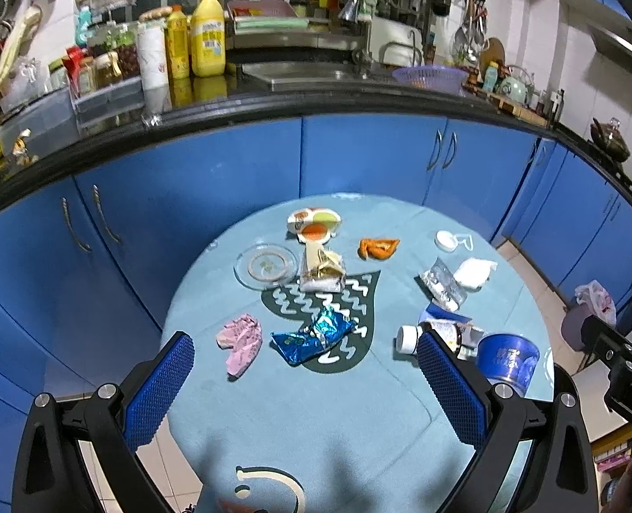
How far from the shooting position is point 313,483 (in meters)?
0.18

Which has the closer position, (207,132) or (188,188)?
(207,132)

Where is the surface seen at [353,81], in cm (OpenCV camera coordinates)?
(7.7, -34.5, 45.4)

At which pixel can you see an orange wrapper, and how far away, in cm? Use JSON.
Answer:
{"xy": [378, 247], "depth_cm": 39.3}

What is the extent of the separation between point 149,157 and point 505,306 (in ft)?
1.86

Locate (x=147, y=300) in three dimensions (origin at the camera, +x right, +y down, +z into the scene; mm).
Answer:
(-357, 93, 492)

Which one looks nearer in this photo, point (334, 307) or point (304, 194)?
point (334, 307)

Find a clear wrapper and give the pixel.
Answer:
(443, 285)

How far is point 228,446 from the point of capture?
199 millimetres

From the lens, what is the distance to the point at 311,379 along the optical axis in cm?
25.8

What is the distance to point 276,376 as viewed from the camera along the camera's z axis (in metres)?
0.26

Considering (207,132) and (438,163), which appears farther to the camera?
(438,163)

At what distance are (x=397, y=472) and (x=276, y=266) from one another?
11.51 inches

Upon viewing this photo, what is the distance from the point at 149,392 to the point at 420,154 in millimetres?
642

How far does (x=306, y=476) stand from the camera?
0.606ft

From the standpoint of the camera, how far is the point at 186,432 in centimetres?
20.1

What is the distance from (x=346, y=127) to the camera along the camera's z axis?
43.6cm

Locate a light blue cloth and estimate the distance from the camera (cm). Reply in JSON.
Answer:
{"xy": [306, 418], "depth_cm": 22.8}

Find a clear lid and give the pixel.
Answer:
(267, 264)

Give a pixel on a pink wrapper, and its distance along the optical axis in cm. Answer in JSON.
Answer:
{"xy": [239, 339], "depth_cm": 25.7}

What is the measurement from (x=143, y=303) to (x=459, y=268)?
60.9cm

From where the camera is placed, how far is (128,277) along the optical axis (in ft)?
1.41

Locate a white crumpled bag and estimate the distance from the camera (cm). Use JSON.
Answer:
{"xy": [475, 273], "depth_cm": 34.9}
